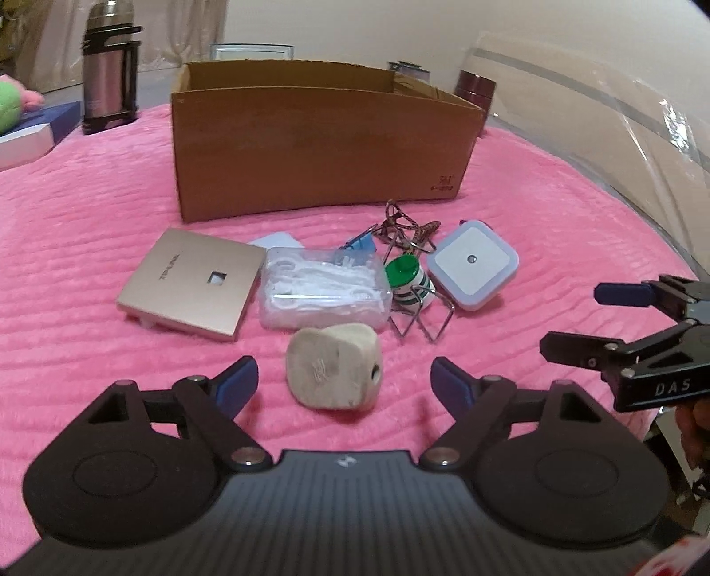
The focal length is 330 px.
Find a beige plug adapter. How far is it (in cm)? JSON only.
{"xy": [333, 365], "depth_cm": 16.1}
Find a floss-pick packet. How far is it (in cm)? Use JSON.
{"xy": [321, 288], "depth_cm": 21.6}
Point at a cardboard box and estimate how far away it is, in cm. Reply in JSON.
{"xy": [320, 142], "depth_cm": 28.3}
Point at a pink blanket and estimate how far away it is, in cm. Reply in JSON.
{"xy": [89, 231], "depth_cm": 25.0}
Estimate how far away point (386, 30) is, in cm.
118.7
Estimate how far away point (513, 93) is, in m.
1.229
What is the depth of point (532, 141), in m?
1.113
